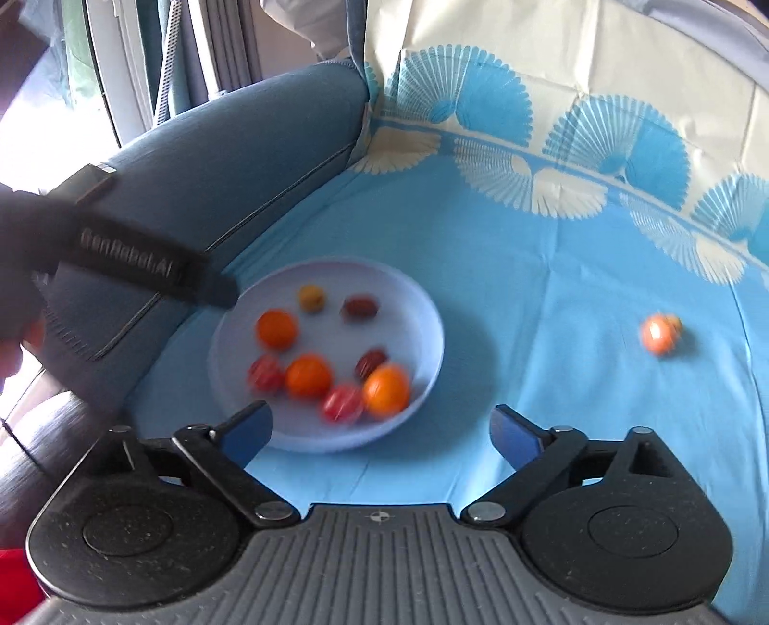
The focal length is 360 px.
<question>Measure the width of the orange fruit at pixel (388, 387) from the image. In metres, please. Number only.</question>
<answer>0.034</answer>
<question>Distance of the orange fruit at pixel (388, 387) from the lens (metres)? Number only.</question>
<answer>0.255</answer>
